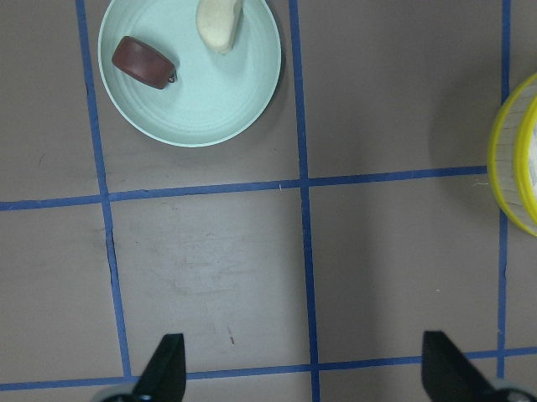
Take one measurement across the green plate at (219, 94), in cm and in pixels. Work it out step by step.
Physical size ≈ 19.6 cm
Opposite edges: (101, 73), (278, 73)
Size in the image = 278 − 101 = 177 px
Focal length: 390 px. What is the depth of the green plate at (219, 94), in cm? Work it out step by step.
Depth = focal length × physical size ÷ size in the image = 390 × 19.6 ÷ 177 = 43.2 cm
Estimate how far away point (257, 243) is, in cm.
47.8
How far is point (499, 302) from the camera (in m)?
0.49
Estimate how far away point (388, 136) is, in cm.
46.1
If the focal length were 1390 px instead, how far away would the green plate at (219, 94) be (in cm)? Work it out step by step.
Depth = focal length × physical size ÷ size in the image = 1390 × 19.6 ÷ 177 = 153.9 cm
